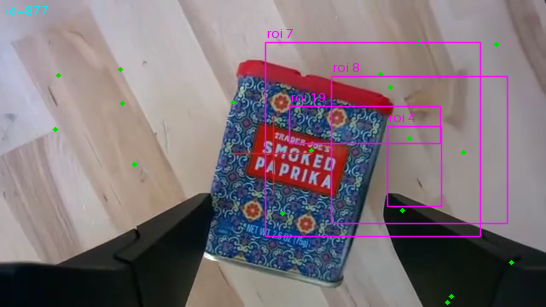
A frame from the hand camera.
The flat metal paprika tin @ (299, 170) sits 11 cm from the camera.
